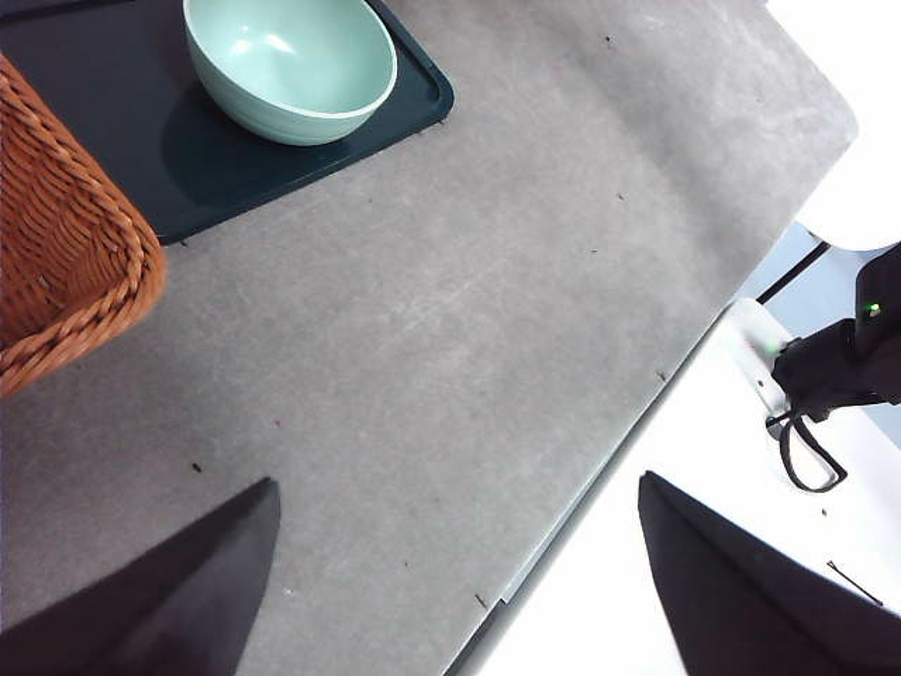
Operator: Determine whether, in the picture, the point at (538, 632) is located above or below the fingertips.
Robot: In the picture, the point at (538, 632) is below the fingertips.
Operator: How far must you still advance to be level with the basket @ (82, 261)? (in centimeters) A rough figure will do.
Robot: Moving straight along its axis, the tool tip reaches the level of the basket @ (82, 261) after 17 centimeters.
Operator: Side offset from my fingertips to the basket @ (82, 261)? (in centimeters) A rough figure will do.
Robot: The side offset from the fingertips to the basket @ (82, 261) works out to 17 centimeters left.
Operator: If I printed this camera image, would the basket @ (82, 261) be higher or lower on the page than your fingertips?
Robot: In the camera image, the basket @ (82, 261) appears higher than the fingertips.
